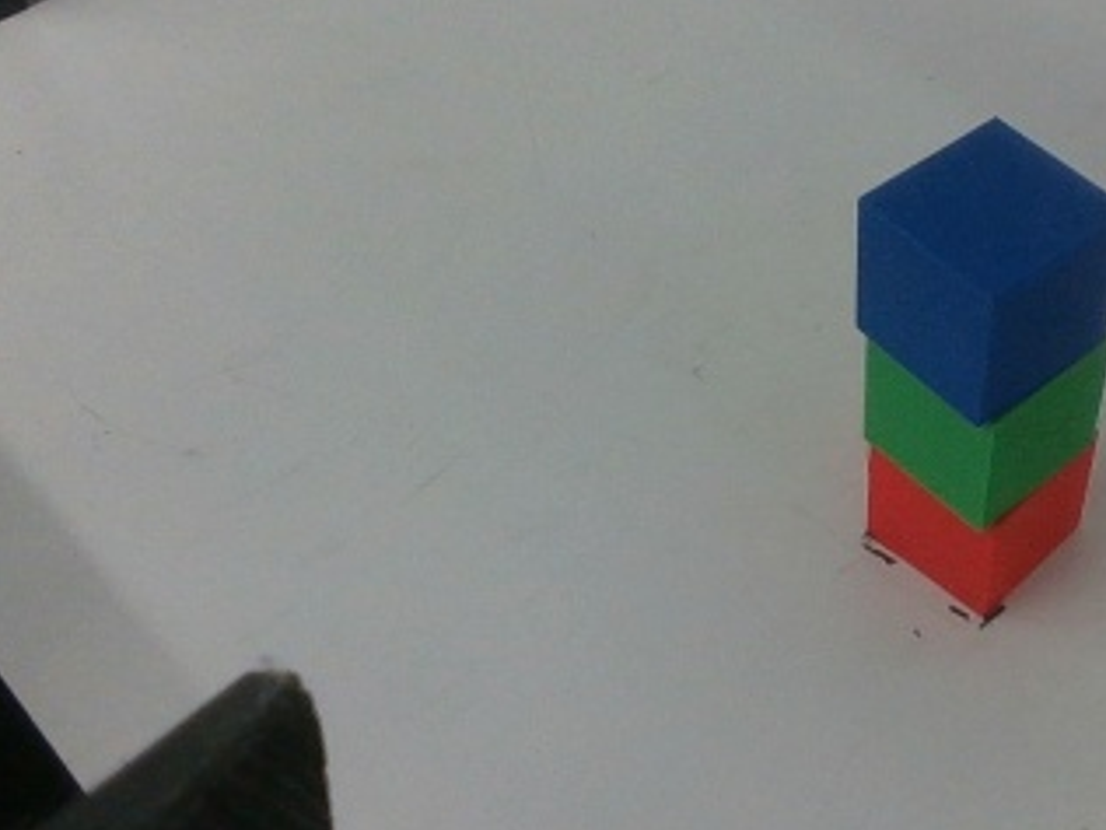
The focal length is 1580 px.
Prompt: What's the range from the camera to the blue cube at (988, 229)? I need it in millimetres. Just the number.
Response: 399

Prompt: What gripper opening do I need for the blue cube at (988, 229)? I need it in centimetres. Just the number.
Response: 7.3

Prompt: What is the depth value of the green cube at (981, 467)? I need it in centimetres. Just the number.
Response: 44.2

